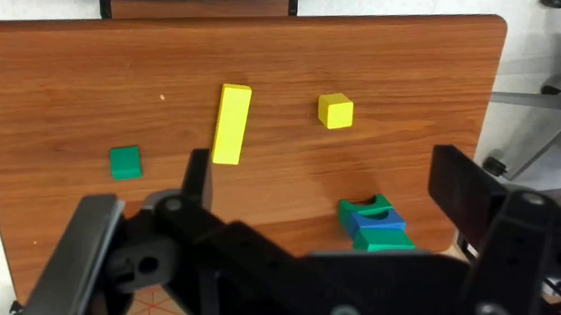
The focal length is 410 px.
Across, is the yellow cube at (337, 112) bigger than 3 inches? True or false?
false
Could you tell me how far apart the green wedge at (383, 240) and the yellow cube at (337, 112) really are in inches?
My estimate is 6.2 inches.
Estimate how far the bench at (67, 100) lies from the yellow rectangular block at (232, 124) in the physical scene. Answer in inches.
Somewhere around 6.7 inches.
